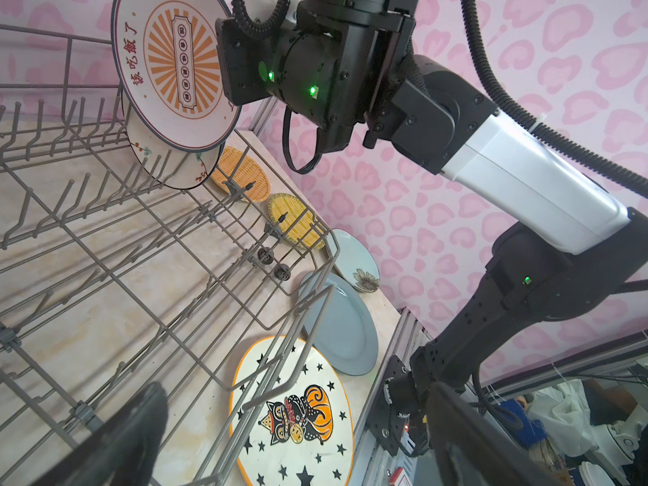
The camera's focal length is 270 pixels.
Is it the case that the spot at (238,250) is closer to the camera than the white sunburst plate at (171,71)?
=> No
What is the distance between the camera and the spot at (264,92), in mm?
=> 263 millimetres
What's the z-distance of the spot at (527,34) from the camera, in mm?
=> 607 millimetres
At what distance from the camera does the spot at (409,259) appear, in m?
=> 0.825 metres
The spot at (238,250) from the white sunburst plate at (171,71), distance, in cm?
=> 29.2 centimetres
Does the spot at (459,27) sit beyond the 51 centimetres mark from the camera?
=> Yes
